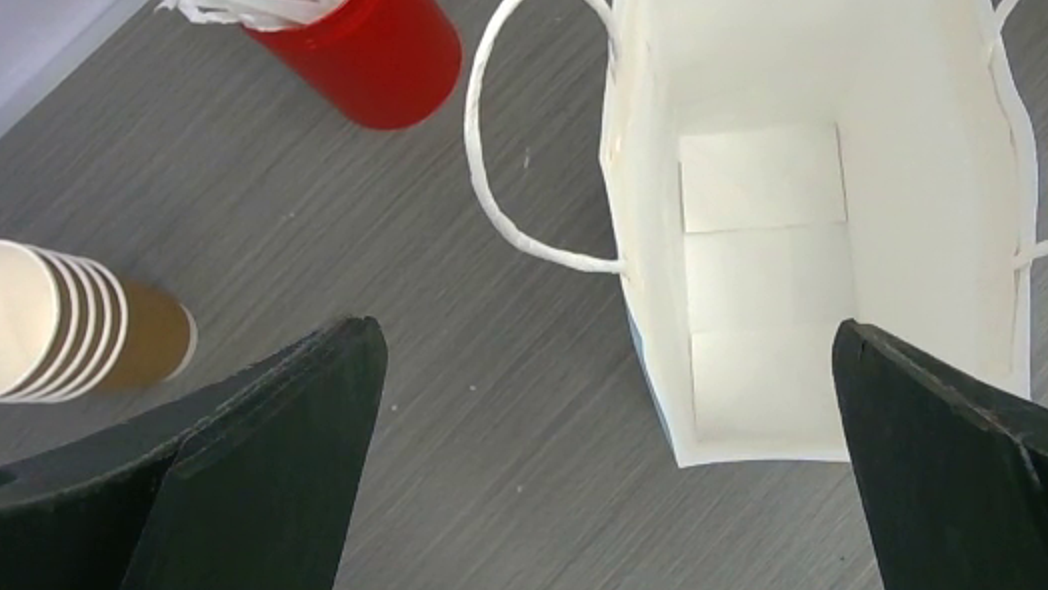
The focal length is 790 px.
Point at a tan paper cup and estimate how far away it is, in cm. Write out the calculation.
Pixel: (25, 301)
Edge pixels: (25, 385), (26, 247)
Apparent size = sqrt((26 - 25)^2 + (385 - 247)^2) = 138 px
Physical size: about 7.5 cm
Distance from the camera = focal length * physical size / apparent size = 790 * 7.5 / 138 = 42.9 cm
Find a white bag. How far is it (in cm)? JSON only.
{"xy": [819, 143], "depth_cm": 53.7}
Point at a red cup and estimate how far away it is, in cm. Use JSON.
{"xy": [379, 57], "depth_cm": 48.6}
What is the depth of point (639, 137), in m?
0.338
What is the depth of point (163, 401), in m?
0.549
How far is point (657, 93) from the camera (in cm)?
41.4
